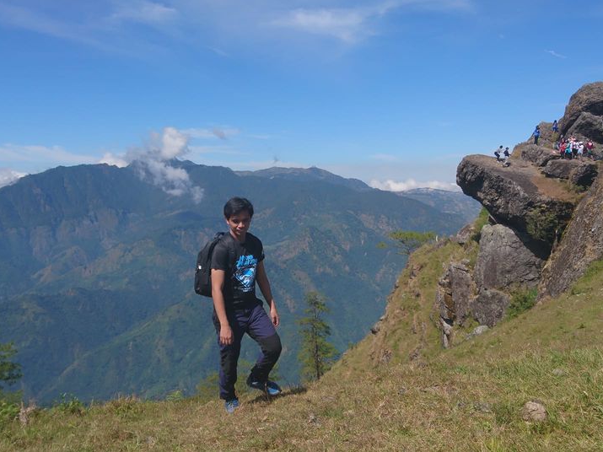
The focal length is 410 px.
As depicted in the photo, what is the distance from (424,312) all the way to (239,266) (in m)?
29.5

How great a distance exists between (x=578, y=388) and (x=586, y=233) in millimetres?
18344

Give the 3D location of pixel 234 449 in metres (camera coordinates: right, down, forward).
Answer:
(-0.87, 2.92, 5.31)

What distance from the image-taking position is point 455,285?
96.0 feet

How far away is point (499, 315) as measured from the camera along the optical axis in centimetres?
2447

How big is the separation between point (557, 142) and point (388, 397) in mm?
37697

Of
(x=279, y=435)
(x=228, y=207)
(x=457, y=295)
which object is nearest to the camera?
(x=279, y=435)

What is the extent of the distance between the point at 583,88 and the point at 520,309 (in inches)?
980

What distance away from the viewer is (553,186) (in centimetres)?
2483

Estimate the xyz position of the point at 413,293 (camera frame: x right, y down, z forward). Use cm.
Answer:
(1039, 622, 3783)

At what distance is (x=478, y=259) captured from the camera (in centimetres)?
2731

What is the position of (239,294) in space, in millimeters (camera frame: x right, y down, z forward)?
(-1144, 1276, 7561)

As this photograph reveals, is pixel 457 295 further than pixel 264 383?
Yes

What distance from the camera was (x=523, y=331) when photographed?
16.8 m

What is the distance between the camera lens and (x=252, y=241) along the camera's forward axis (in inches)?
309

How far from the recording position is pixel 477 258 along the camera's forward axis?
2748 cm

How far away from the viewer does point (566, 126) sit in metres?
36.9

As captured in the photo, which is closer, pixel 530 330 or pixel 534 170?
pixel 530 330

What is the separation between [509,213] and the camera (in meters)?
25.4

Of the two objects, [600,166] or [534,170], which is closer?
[600,166]

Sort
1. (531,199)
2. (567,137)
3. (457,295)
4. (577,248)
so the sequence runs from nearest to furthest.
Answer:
(577,248)
(531,199)
(457,295)
(567,137)

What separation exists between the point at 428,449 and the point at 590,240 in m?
19.8

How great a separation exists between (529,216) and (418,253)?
19.0m
